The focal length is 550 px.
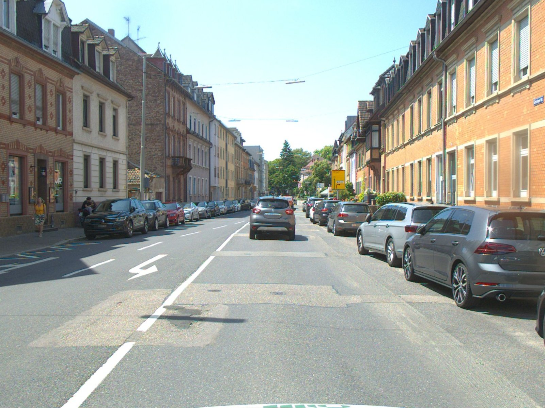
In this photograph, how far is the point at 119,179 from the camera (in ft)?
119

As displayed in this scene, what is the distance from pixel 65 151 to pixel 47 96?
3067mm

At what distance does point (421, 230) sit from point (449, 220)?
95cm

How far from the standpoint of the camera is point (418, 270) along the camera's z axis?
34.0 feet

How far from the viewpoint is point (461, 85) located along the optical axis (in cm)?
2210

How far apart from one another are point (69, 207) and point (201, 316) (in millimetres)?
23636

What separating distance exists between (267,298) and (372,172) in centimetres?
4634

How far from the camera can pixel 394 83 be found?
39.8 metres

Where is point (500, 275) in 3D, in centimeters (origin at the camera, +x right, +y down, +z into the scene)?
(305, 91, 733)

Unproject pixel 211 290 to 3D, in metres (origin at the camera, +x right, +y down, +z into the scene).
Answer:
(-1.00, 1.35, 8.95)

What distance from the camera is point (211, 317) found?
6.98 metres

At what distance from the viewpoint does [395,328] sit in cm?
654

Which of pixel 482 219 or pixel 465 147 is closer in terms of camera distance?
pixel 482 219

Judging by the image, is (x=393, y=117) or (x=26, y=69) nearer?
(x=26, y=69)

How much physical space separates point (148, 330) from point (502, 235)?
4.58 metres

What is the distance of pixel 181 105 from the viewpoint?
54804 millimetres

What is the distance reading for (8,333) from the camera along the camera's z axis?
6300 mm

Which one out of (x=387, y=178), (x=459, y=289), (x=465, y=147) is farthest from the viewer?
(x=387, y=178)

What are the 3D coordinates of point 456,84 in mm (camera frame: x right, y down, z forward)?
(7603, -4725, 22598)

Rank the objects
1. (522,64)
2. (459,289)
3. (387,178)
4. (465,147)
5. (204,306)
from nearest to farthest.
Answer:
1. (204,306)
2. (459,289)
3. (522,64)
4. (465,147)
5. (387,178)

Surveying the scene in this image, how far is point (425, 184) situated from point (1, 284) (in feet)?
75.0

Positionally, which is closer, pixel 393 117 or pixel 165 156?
pixel 393 117

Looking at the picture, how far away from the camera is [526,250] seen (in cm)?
735
